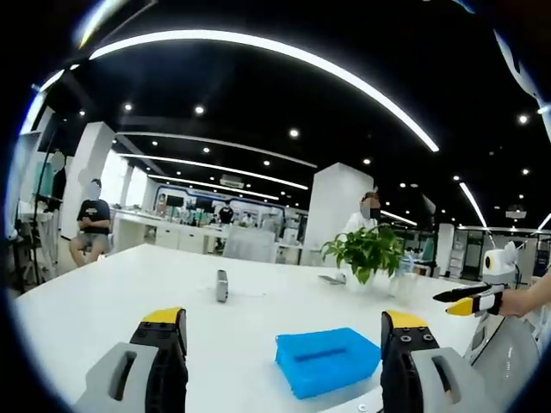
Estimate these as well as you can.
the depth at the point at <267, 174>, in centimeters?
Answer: Roughly 493.4 cm.
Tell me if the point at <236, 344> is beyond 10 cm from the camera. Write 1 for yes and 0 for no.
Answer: 1
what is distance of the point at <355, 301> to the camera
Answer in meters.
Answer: Roughly 0.641 m.
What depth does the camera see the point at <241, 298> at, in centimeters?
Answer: Roughly 52.8 cm.
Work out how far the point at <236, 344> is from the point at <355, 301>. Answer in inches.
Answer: Roughly 20.5 in.
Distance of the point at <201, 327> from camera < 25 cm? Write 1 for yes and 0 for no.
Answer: 0
